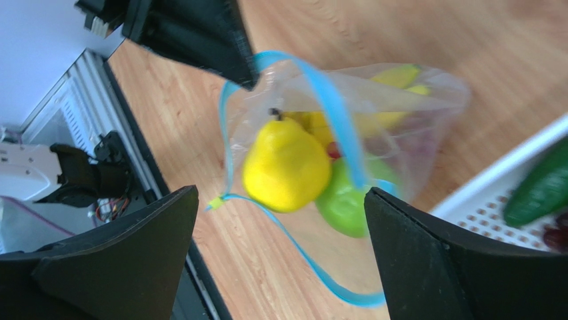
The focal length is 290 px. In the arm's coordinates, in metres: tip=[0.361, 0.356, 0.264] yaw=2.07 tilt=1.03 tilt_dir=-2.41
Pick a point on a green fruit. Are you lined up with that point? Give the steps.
Green fruit: pixel (340, 201)
Spot straight below the gripper: (323, 190)
Offset right in the image ≈ 0.012 m
Offset up in the image ≈ -0.010 m
Image right, in the arm's axes = (cos(yaw), sin(yaw)) = (cos(2.07), sin(2.07)) = (-0.479, 0.878)
Image up, in the arm's axes = (-sin(yaw), cos(yaw)) = (-0.878, -0.479)
Move = offset right · image right + offset up · image up = 0.012 · (-0.479, 0.878) + (-0.010) · (-0.878, -0.479) = (0.003, 0.015) m
New position = tip + move = (0.361, 0.356) + (0.003, 0.015) = (0.364, 0.371) m
Length of the move = √(0.003² + 0.015²) = 0.015 m
Lined up (within 0.02 m)? 0.015 < 0.02, so yes
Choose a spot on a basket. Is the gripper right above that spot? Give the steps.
Basket: pixel (470, 209)
Spot straight below the gripper: (323, 190)
Offset right in the image ≈ 0.133 m
Offset up in the image ≈ -0.022 m
Image right, in the arm's axes = (cos(yaw), sin(yaw)) = (cos(2.07), sin(2.07)) = (-0.479, 0.878)
Image up, in the arm's axes = (-sin(yaw), cos(yaw)) = (-0.878, -0.479)
Move = offset right · image right + offset up · image up = 0.133 · (-0.479, 0.878) + (-0.022) · (-0.878, -0.479) = (-0.044, 0.127) m
New position = tip + move = (0.361, 0.356) + (-0.044, 0.127) = (0.317, 0.483) m
Length of the move = √((-0.044)² + 0.127²) = 0.134 m
Lined up (within 0.02 m)? 0.134 ≥ 0.02, so no
